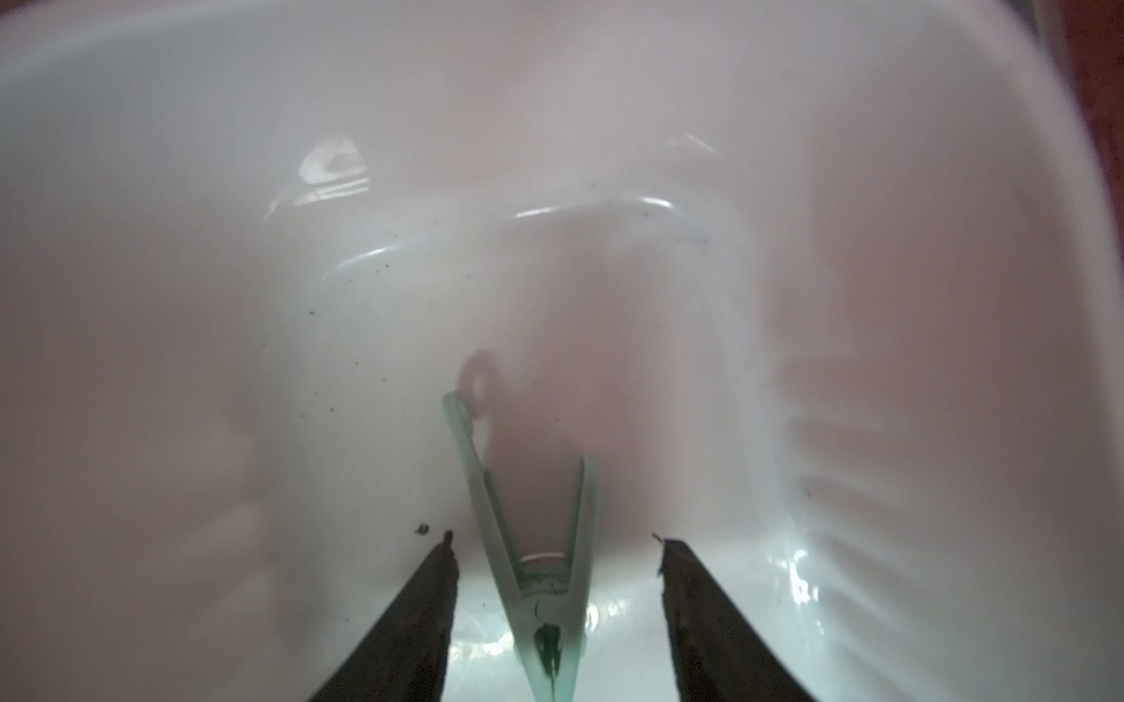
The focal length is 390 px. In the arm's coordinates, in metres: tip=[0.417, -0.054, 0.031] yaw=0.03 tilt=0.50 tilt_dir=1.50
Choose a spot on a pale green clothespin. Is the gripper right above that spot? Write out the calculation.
Pale green clothespin: pixel (487, 487)
Spot straight below the gripper: (554, 542)
Gap right in the picture ≈ -0.019 m
Gap up in the picture ≈ 0.015 m
Picture right, in the arm's axes = (cos(yaw), sin(yaw)) = (cos(0.03), sin(0.03)) = (1.000, 0.030)
Picture up, in the arm's axes = (-sin(yaw), cos(yaw)) = (-0.030, 1.000)
Move = gap right × picture right + gap up × picture up = -0.019 × (1.000, 0.030) + 0.015 × (-0.030, 1.000) = (-0.019, 0.014) m
New position = tip + move = (0.417, -0.054) + (-0.019, 0.014) = (0.398, -0.040) m
Distance to move = √((-0.019)² + 0.014²) = 0.024 m
Lined up (within 0.02 m)? 0.024 ≥ 0.02, so no
